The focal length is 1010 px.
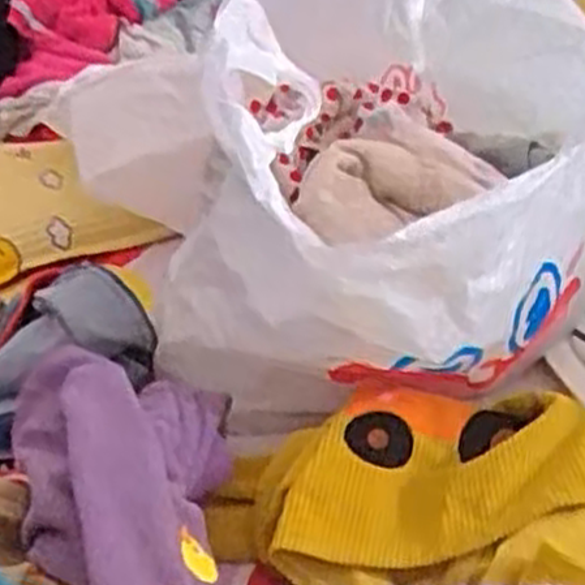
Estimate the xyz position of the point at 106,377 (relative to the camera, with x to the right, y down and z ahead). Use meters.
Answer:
(-0.114, 0.052, 0.621)

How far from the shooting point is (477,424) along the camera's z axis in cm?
60.9

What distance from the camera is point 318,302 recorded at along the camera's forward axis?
1.960 feet

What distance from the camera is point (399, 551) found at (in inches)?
21.83

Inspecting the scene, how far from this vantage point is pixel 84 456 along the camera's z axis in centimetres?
55.3

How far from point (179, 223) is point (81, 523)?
481 millimetres

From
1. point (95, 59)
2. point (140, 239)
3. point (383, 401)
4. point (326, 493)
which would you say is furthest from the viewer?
point (95, 59)

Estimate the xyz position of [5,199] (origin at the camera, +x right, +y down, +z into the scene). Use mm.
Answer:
(-304, -98, 1087)

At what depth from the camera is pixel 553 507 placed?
20.85 inches

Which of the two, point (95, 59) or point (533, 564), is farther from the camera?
point (95, 59)

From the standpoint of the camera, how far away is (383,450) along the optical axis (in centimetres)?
61.0

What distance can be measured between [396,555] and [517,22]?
1.023ft

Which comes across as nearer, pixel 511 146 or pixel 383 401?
pixel 383 401

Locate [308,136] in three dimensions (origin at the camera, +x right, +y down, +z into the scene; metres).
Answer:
(0.012, -0.122, 0.790)

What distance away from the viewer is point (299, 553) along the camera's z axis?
0.57 metres

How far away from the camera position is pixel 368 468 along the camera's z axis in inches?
23.57

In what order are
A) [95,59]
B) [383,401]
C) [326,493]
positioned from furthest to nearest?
[95,59]
[383,401]
[326,493]

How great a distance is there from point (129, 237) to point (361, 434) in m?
0.46

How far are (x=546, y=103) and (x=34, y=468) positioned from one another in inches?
16.08

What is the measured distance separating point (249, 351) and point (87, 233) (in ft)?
1.32

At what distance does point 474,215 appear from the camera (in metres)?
0.53

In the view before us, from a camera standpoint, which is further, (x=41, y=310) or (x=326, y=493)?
(x=41, y=310)

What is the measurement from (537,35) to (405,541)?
297 millimetres
